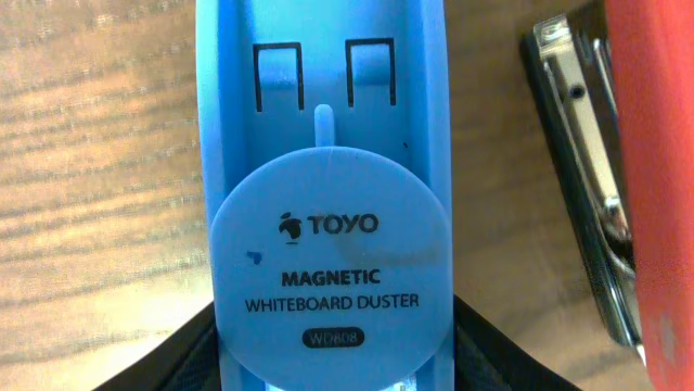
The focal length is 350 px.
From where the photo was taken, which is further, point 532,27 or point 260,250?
point 532,27

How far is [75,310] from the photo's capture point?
9.8 centimetres

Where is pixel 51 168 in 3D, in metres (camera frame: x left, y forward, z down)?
(0.079, 0.094, -0.007)

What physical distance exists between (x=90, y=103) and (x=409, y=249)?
3.56 inches

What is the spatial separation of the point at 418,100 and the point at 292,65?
29 millimetres

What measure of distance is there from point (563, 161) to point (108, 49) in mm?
124

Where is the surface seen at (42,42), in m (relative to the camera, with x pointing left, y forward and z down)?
(0.078, 0.091, -0.039)

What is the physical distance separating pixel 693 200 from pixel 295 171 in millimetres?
75

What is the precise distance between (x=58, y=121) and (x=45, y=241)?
0.033 m

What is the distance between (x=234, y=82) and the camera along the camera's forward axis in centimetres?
7.7

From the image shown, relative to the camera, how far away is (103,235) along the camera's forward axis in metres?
0.096

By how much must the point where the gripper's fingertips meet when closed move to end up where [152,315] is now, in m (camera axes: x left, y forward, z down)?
(0.054, 0.004, 0.000)

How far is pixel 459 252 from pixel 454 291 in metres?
0.012

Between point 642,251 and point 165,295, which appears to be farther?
point 165,295

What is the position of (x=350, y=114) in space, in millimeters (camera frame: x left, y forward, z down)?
(-2, 80, -18)

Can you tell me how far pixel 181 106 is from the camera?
9.4cm

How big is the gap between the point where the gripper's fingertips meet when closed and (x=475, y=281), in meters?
0.040

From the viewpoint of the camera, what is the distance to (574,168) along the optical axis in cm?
9.3

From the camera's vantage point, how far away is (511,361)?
59 millimetres

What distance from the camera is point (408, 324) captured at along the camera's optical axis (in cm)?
7.2

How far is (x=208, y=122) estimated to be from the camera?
7.2cm

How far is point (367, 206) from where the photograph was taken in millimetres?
70

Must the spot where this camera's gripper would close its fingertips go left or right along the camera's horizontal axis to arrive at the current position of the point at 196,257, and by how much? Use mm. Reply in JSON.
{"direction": "left", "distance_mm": 41}
